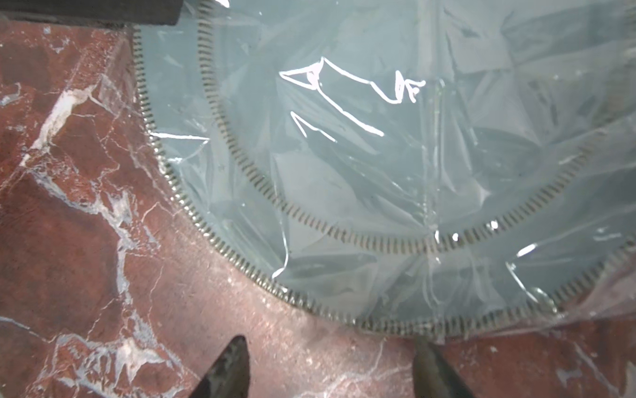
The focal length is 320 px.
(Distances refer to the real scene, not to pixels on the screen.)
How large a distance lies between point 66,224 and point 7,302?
5.0 cm

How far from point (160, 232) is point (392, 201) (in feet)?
0.362

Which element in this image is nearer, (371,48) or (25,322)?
(371,48)

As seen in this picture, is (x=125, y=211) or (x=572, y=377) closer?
(x=572, y=377)

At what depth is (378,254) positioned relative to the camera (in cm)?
13.0

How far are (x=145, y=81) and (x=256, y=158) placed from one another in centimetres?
6.1

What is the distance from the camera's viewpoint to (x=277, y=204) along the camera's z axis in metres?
0.137

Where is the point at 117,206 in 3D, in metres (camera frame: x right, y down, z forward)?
(-0.099, 0.003, 0.160)

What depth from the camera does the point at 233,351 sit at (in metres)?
0.090

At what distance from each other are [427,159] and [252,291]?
94 millimetres

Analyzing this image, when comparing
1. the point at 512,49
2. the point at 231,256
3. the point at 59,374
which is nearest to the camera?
the point at 512,49

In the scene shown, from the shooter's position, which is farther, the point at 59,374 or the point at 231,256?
the point at 59,374

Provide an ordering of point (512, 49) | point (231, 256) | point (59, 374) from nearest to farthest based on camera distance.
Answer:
point (512, 49), point (231, 256), point (59, 374)

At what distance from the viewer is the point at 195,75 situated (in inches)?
5.40

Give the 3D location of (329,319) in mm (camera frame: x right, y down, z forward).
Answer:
(5, 45, 135)

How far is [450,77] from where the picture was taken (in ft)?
0.377

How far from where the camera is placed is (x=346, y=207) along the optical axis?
13.1 centimetres

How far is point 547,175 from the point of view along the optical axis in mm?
116

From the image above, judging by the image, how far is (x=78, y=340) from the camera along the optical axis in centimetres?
16.6

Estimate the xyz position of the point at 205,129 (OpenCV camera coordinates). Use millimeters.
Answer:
(-50, -29, 140)

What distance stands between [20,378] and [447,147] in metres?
0.230

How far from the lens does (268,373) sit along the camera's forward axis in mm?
150

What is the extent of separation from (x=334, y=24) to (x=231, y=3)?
0.150 feet
